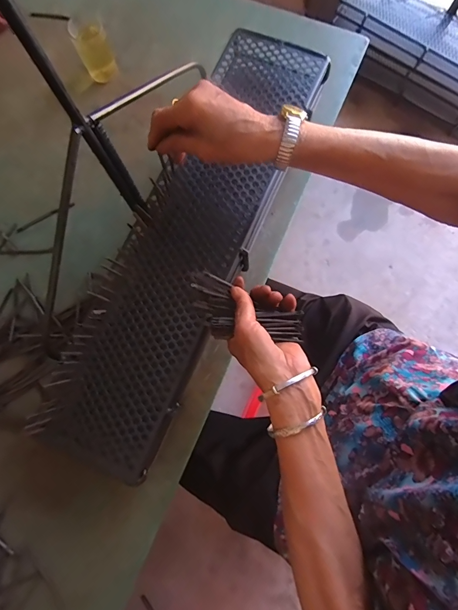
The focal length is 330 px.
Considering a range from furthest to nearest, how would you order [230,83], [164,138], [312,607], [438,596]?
[230,83] → [164,138] → [312,607] → [438,596]

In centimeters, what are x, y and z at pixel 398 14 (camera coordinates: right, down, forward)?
(54.1, -93.0, 106.5)

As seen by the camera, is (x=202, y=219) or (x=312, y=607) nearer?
(x=312, y=607)

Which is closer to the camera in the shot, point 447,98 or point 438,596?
point 438,596

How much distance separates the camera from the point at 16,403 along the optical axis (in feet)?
1.551

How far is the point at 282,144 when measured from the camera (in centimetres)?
33.5

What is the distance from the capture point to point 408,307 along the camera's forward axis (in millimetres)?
1147

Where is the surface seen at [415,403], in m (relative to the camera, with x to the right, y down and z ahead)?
(0.215, 0.113, 0.385)

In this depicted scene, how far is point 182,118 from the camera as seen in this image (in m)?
0.331

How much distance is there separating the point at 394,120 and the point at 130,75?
3.912 ft

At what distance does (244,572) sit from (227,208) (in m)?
1.062

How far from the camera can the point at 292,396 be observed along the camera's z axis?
0.313 metres

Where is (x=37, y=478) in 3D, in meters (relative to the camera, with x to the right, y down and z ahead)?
(-0.269, 0.244, 0.467)

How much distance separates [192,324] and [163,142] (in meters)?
0.209

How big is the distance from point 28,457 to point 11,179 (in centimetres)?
43.1

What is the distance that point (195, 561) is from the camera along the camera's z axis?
38.14 inches

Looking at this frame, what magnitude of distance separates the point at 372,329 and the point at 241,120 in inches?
14.59

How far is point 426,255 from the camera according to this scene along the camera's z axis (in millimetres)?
1128

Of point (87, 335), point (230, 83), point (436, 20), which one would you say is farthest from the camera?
point (436, 20)

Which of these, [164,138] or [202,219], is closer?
[164,138]

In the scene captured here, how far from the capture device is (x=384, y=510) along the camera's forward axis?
29.6cm

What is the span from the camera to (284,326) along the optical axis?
0.367 meters

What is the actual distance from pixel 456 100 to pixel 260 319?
1249 mm
